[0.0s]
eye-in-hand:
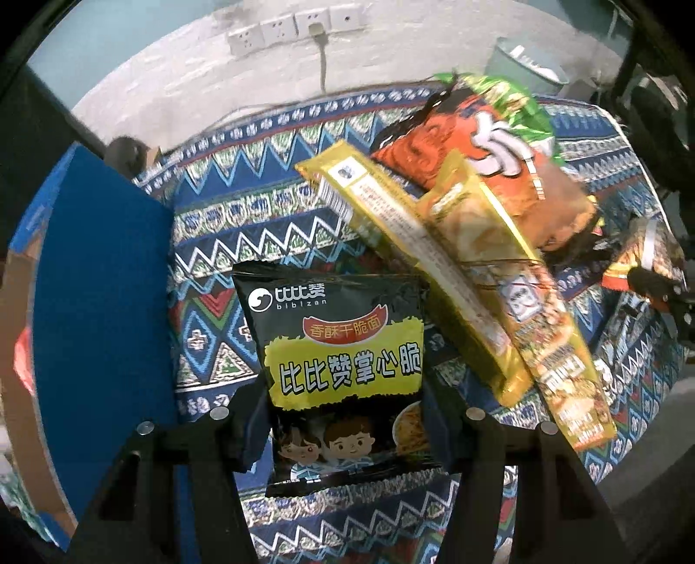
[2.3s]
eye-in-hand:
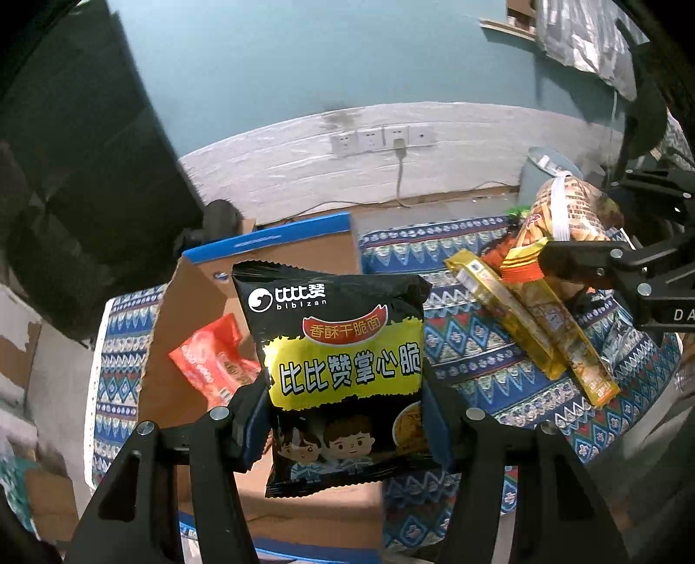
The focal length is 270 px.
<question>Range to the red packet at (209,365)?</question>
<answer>About 23.7 cm</answer>
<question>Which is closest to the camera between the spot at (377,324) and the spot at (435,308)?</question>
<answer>The spot at (377,324)</answer>
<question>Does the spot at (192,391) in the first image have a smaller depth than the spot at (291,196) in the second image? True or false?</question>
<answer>True</answer>
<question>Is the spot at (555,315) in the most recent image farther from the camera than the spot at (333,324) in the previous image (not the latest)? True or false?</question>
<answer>True</answer>
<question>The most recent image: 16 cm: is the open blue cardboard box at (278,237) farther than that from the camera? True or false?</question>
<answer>True</answer>
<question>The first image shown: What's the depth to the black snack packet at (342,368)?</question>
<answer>About 9.5 cm</answer>
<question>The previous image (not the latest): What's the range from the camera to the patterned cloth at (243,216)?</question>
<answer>About 18.1 cm</answer>
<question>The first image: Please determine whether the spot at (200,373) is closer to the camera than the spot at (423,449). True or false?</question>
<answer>False</answer>
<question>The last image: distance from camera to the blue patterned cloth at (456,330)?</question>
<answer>About 30.4 cm</answer>
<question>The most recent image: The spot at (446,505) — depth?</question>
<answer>About 18.4 cm</answer>
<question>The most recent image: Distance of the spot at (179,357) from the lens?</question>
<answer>About 23.9 cm</answer>
